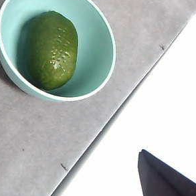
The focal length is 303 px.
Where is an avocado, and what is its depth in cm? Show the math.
Pixel: (51, 50)
Endpoints: (25, 49), (77, 52)
Apparent size = √((77 - 25)² + (52 - 49)²) = 52 px
Physical size ≈ 5.1 cm
Distance from the camera = focal length × physical size / apparent size = 303 × 5.1 / 52 = 29.7 cm
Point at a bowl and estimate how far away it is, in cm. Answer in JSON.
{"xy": [94, 53], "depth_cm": 31.9}
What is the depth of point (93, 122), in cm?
33.4
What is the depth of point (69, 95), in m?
0.282
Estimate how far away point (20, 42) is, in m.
0.319
